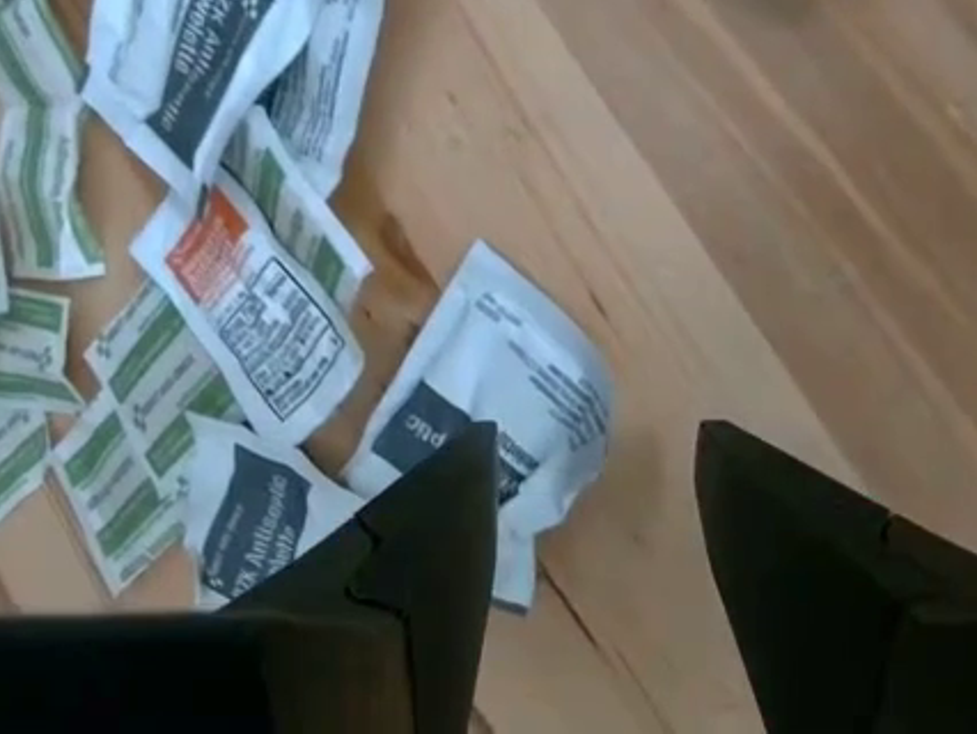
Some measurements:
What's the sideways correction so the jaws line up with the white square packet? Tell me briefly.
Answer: Close to 1.8 centimetres left.
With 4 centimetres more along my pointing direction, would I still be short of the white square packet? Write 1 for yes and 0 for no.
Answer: 0
